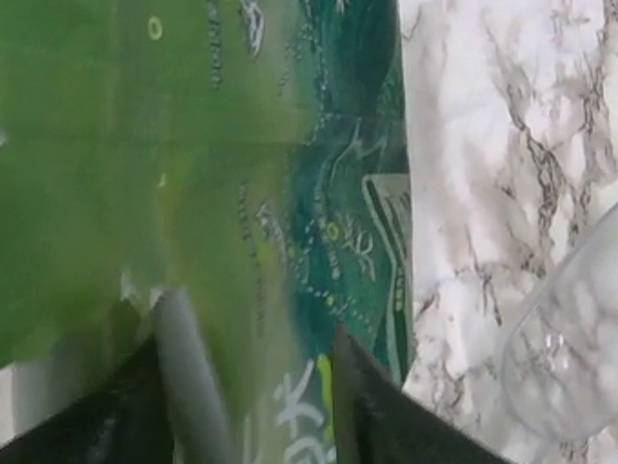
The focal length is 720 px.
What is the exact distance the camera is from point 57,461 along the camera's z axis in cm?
8.2

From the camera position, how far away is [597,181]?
33.7 centimetres

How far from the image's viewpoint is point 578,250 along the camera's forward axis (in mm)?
337

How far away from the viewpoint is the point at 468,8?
0.331 metres

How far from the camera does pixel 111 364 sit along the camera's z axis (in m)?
0.115

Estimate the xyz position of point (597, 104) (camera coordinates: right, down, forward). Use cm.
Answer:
(13.3, -5.9, 33.6)

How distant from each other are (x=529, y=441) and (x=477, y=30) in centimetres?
19.3

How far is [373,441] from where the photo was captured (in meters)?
0.090

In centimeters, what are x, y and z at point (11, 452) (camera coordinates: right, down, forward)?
(-3.6, 2.7, 8.5)

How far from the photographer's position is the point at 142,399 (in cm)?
10.7

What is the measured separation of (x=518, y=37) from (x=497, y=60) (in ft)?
0.049

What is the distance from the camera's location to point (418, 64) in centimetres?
33.0

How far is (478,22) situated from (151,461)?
276 millimetres

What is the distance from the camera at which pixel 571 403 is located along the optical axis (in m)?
0.339

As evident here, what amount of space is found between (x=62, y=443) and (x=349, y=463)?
0.042m

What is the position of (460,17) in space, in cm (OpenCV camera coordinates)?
(6.9, -9.8, 33.1)

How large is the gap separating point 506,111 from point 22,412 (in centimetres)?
27.3

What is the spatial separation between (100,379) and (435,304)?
0.238 meters
